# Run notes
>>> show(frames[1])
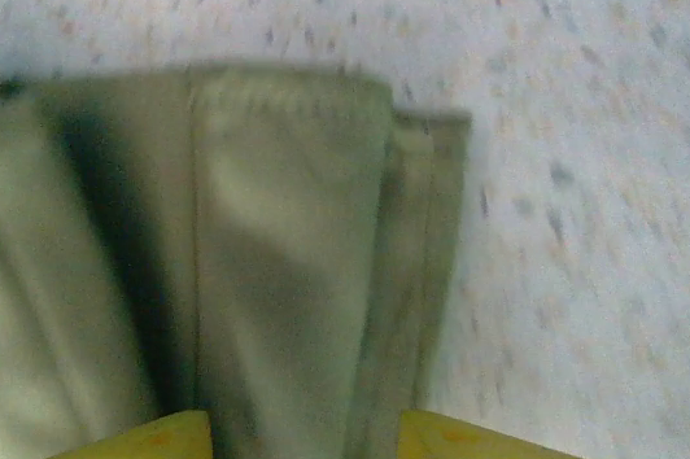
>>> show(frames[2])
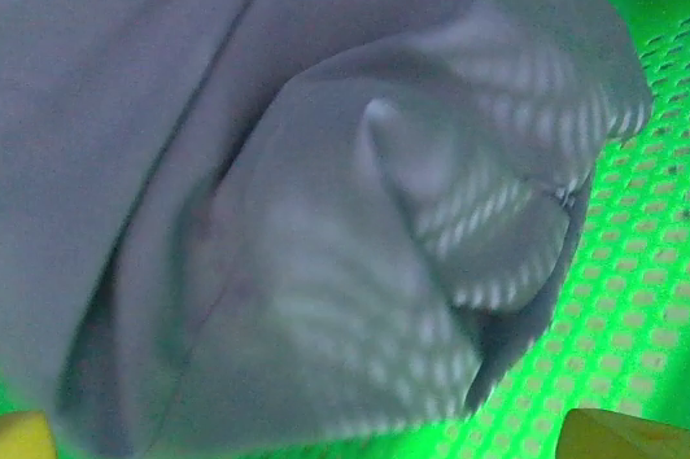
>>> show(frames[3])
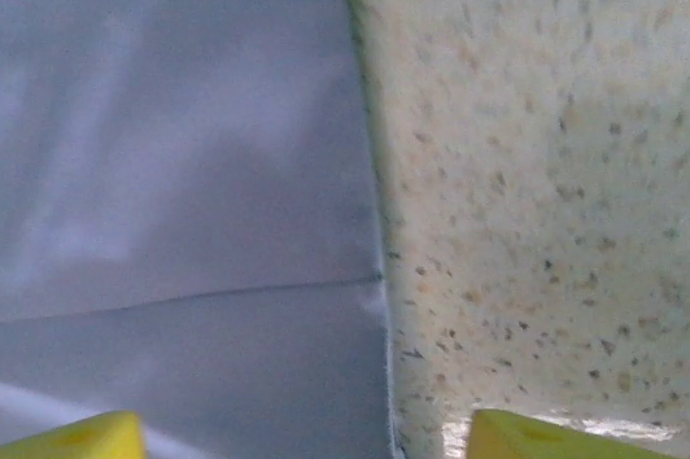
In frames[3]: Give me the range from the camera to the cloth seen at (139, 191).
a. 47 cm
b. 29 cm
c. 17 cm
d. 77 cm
c
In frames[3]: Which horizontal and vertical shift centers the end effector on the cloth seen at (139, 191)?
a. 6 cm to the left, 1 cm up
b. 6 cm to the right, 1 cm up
a
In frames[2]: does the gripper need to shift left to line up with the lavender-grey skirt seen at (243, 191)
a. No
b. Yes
b
